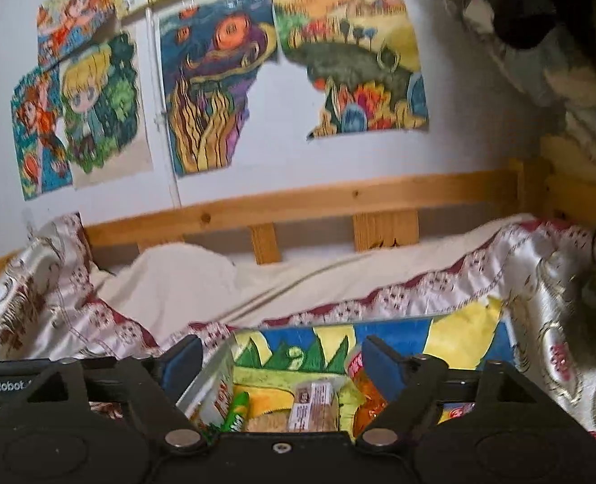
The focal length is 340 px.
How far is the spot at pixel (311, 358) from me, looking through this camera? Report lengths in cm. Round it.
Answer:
41 cm.
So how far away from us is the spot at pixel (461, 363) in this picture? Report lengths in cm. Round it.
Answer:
32 cm.
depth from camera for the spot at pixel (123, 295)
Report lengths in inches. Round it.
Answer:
22 in.
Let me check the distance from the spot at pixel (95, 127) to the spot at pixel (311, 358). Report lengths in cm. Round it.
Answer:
71 cm.
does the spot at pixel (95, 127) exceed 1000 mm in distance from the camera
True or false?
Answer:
False.
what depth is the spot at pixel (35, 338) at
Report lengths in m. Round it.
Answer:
0.44 m.
